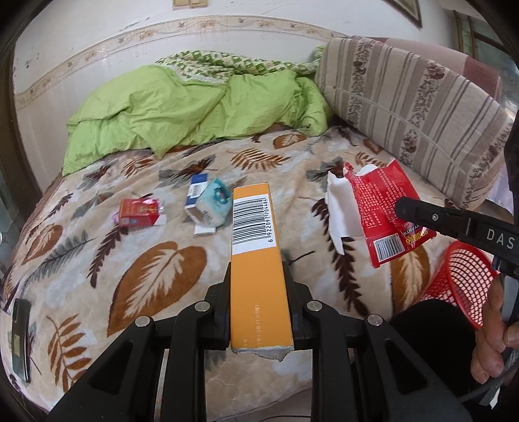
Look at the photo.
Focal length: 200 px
<question>Find the distance between the small red pack located at (138, 213) and the crumpled green duvet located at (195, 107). Use centimeters. Just the number.</question>
<answer>43.1</answer>
<question>Find the distance between the red carton located at (378, 208) and the teal tissue packet located at (214, 201). Use centimeters. Just the number.</question>
<answer>23.0</answer>
<question>Find the distance between the long orange box located at (255, 260) and the leaf-patterned blanket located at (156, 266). Use centimeters. Just the number.</question>
<answer>21.4</answer>
<question>Any idea how wide the long orange box is? Use centimeters. Just the number.</question>
<answer>2.4</answer>
